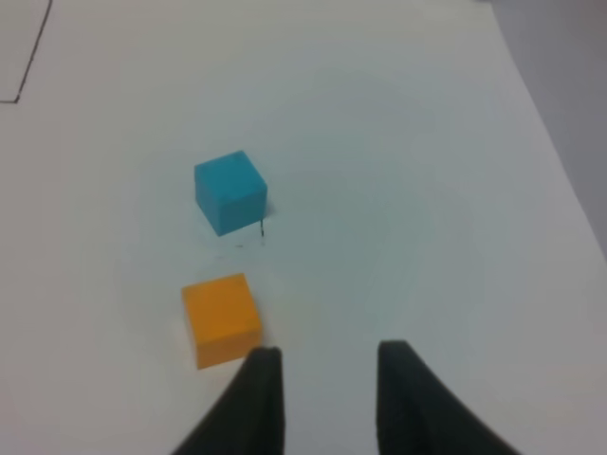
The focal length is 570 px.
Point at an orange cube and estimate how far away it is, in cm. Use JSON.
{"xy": [222, 317], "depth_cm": 35.3}
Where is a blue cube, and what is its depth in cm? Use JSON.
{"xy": [229, 191], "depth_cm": 41.1}
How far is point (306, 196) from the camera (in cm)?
47.1
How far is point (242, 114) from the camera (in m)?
0.524
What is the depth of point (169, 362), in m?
0.369
